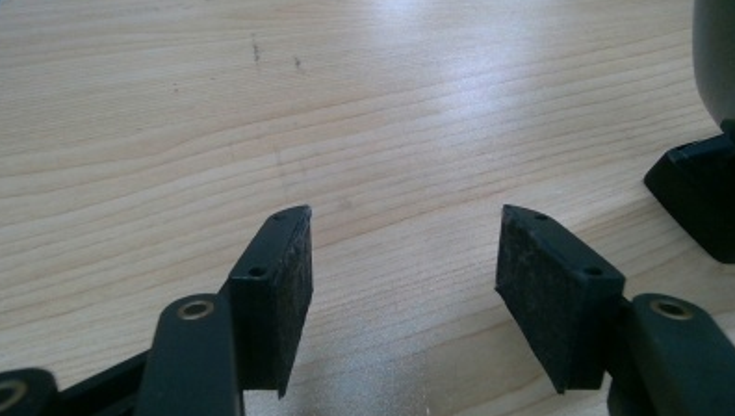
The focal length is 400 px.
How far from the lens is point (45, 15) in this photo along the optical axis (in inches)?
9.83

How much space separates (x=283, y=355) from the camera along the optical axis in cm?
7.5

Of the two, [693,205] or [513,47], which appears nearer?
[693,205]

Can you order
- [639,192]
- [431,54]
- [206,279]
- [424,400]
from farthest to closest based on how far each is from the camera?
[431,54] > [639,192] > [206,279] > [424,400]

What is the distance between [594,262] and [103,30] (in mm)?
285

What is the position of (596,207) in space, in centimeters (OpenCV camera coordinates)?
(9.0, 0.0, 15.8)

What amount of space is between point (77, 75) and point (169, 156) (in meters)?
0.092

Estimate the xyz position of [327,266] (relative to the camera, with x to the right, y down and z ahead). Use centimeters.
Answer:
(-1.4, 2.0, 14.1)

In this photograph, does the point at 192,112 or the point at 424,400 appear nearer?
the point at 424,400

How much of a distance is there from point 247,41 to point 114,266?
150 mm

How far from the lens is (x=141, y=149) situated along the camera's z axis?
177 millimetres

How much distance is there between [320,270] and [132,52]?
0.180 m

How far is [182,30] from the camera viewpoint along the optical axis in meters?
0.240

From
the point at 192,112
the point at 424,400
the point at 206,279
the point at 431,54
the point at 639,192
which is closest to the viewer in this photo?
the point at 424,400

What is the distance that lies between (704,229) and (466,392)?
0.106 metres

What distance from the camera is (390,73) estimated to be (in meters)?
0.214

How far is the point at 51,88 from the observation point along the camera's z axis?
204 millimetres

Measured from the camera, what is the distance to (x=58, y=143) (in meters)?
0.179

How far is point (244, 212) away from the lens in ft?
0.510

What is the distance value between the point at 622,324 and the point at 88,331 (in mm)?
145

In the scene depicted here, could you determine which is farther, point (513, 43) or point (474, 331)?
point (513, 43)

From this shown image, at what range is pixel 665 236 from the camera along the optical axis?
0.489 ft

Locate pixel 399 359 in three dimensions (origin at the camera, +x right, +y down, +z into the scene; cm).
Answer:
(1.0, 4.6, 12.1)
